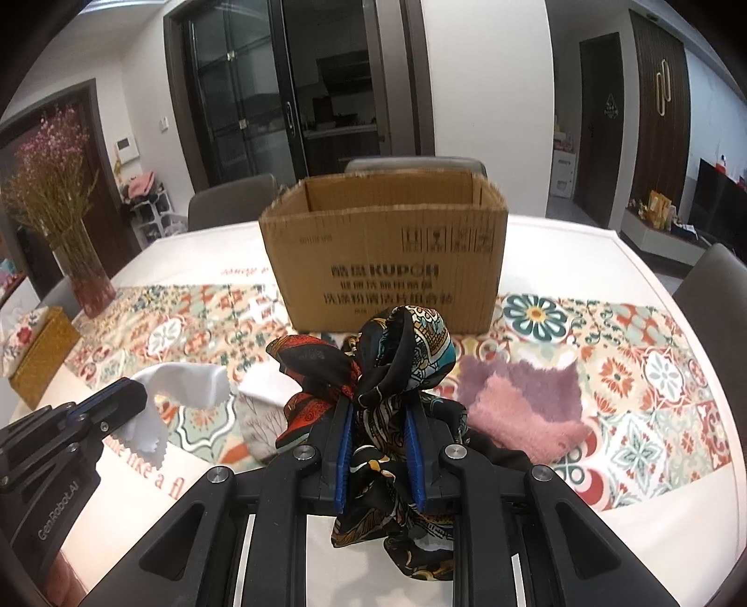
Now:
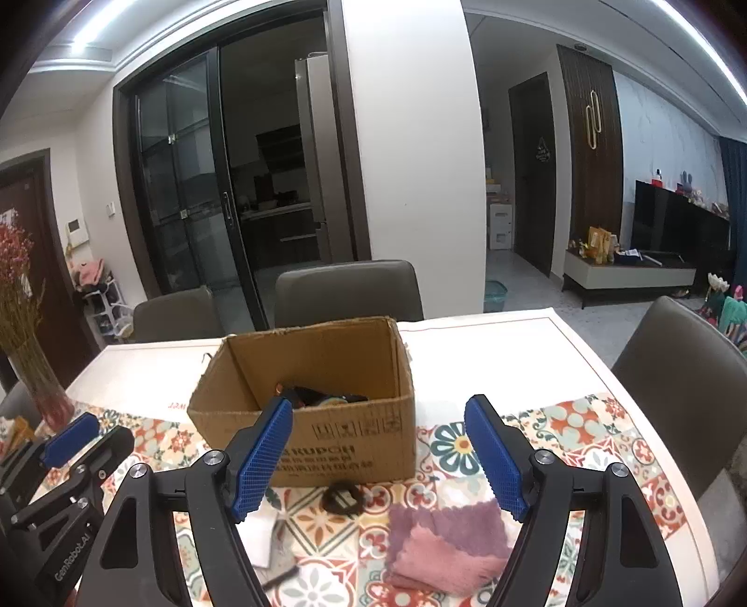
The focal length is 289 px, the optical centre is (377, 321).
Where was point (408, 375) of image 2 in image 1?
[498, 199]
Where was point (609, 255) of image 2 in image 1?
[666, 222]
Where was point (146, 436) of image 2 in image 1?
[192, 300]
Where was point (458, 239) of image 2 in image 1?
[523, 167]
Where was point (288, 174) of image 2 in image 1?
[348, 98]
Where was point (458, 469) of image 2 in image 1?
[531, 335]
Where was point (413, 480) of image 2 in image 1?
[486, 337]
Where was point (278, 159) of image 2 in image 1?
[339, 82]
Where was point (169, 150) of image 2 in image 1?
[228, 67]
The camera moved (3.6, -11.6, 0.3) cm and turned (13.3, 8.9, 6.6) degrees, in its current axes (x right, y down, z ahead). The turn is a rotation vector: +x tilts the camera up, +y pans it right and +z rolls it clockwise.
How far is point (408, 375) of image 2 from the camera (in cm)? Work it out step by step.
In image 1: (498, 199)
Lens distortion: too large to triangulate
Estimated depth ~ 26.6 cm
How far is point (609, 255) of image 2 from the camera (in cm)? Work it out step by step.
In image 1: (666, 222)
Lens distortion: too large to triangulate
Estimated depth ~ 176.8 cm
